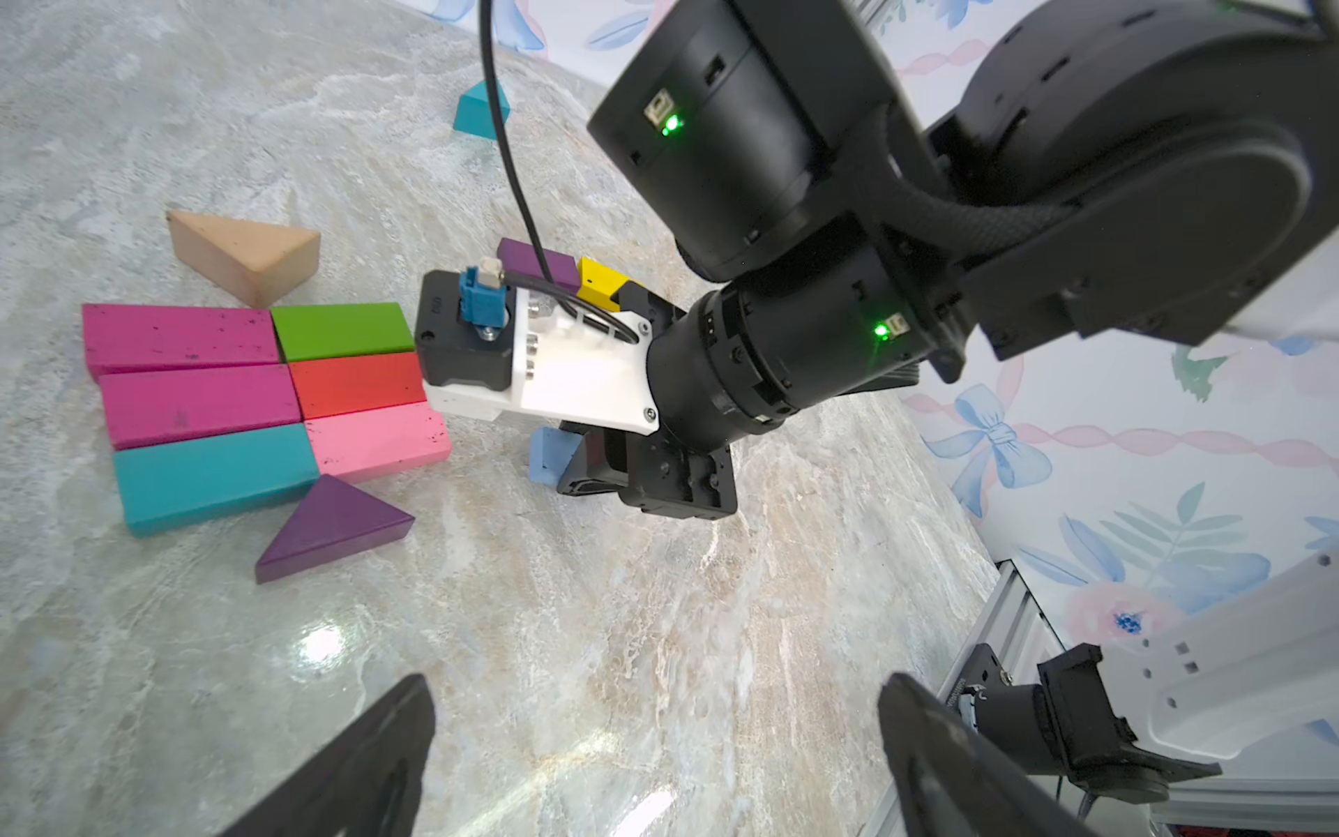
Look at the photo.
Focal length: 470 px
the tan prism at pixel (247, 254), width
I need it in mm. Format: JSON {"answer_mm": 35}
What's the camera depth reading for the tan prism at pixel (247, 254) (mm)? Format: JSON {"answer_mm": 221}
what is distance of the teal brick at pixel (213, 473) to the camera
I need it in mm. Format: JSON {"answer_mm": 191}
